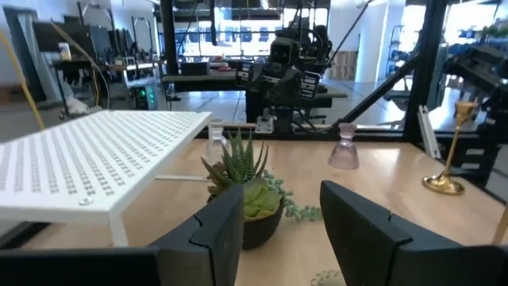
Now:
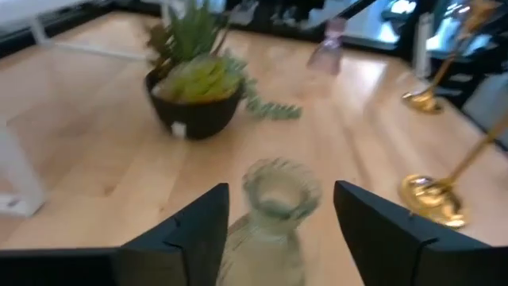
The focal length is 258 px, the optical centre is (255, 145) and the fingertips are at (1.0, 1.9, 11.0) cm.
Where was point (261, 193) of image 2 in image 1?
out of view
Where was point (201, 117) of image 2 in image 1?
[253, 230]
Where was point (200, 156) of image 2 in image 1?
[255, 265]
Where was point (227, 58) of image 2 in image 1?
[268, 178]
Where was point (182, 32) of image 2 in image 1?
[233, 166]
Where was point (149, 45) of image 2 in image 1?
[209, 178]
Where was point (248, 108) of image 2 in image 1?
[287, 214]
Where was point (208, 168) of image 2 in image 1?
[264, 276]
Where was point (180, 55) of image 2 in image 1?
[233, 183]
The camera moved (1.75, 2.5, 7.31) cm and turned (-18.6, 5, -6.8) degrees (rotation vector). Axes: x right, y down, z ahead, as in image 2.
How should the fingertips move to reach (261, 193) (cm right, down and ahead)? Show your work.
Same point in image 1: out of view, so can't triangulate
Estimated depth ~ 14.2 cm
Right of the camera = (x - centre x) * depth / focal length = (261 - 255) * 14.2 / 258 = 0.3 cm
Down from the camera = (y - centre y) * depth / focal length = (193 - 145) * 14.2 / 258 = 2.6 cm
Offset = (right, down, depth) - fingertips = (0.3, 2.6, 14.2) - (1.0, 1.9, 11.0) = (-0.7, 0.7, 3.2) cm
Between the fingers? no
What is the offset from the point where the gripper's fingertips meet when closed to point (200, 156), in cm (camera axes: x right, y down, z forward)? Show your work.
Same point in image 1: (255, 265)
Lens distortion: small
With the camera's turn undone = (255, 265) rotated by (18.6, -5, 6.8) degrees = (225, 172)
Shift in x = 225 - 200 = 25 px
Pixels from centre = 225 - 255 = -30 px
Depth = (focal length * move right - pixels from centre * move ahead) / shift = (258 * 1.75 - (-30) * 7.31) / 25 = (451.5 - (-219.3)) / 25 = 670.8 / 25 = 26.8 cm
Right of the camera = (x - centre x) * depth / focal length = (200 - 255) * 26.8 / 258 = -5.7 cm
Down from the camera = (y - centre y) * depth / focal length = (156 - 145) * 26.8 / 258 = 1.1 cm
Offset = (right, down, depth) - fingertips = (-5.7, 1.1, 26.8) - (1.0, 1.9, 11.0) = (-6.7, -0.8, 15.8) cm
Between the fingers? no
